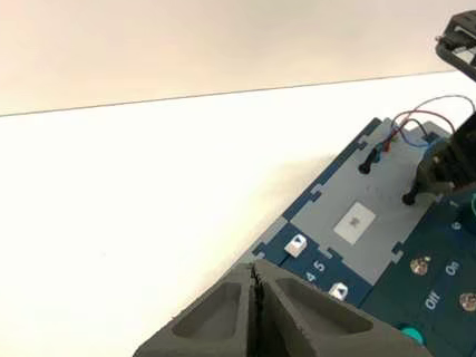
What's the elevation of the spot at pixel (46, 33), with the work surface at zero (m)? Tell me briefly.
Measured up from the work surface, the spot at pixel (46, 33) is at 0.121 m.
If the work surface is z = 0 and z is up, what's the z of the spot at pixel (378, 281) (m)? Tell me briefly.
Relative to the work surface, the height of the spot at pixel (378, 281) is 0.086 m.
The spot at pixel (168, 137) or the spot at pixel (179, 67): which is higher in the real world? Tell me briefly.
The one that's higher is the spot at pixel (179, 67).
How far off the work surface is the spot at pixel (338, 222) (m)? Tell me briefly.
The spot at pixel (338, 222) is 0.086 m above the work surface.
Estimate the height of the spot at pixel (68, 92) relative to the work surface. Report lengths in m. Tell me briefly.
The spot at pixel (68, 92) is 0.031 m above the work surface.
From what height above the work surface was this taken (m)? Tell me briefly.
The camera is 0.476 m above the work surface.
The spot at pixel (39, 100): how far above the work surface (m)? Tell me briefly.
Relative to the work surface, the height of the spot at pixel (39, 100) is 0.023 m.
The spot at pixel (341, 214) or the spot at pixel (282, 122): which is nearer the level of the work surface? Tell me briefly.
The one that's lower is the spot at pixel (282, 122).
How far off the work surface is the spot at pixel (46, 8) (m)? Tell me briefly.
Measured up from the work surface, the spot at pixel (46, 8) is at 0.153 m.
